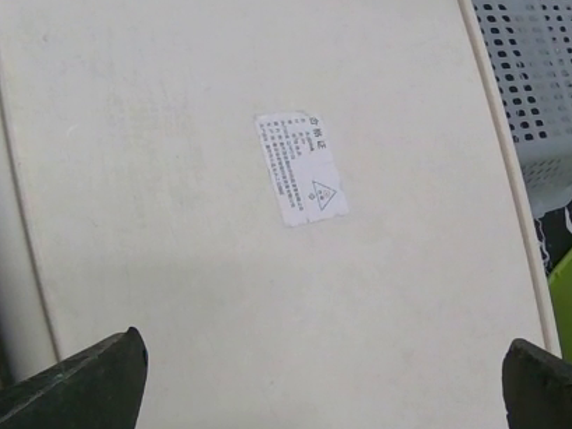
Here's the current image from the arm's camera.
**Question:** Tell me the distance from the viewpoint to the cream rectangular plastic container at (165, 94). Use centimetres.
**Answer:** Approx. 22.8 cm

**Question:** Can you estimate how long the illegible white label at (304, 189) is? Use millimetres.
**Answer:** Approx. 47 mm

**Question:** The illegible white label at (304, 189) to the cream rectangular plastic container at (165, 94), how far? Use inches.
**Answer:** Approx. 2.6 in

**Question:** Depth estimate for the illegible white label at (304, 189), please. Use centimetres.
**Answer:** Approx. 24.9 cm

